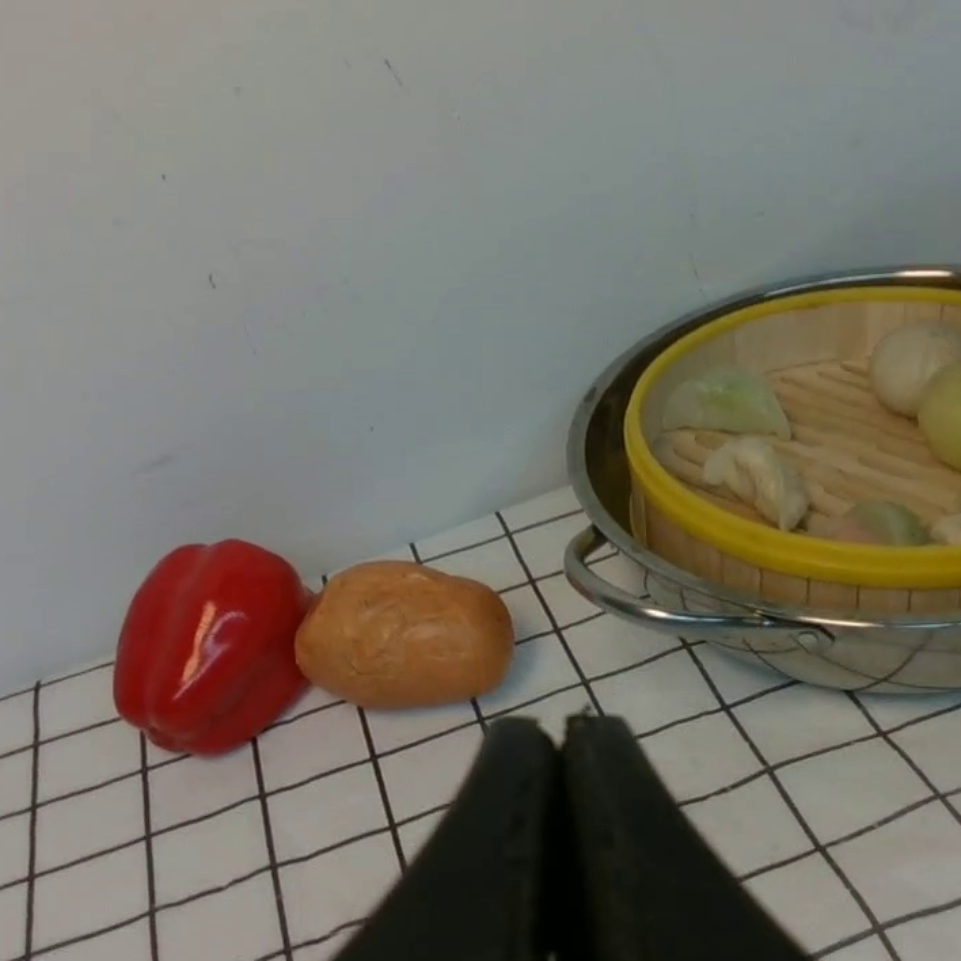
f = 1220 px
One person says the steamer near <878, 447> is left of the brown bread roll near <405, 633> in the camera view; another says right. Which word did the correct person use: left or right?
right
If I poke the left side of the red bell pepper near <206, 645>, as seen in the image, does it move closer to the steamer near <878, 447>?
yes
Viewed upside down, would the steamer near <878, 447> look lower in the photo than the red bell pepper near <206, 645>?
yes
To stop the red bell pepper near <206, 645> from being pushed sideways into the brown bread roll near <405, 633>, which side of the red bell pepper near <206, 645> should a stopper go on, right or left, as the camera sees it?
right
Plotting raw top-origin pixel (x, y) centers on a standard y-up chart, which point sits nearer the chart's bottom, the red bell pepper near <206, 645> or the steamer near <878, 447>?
the steamer
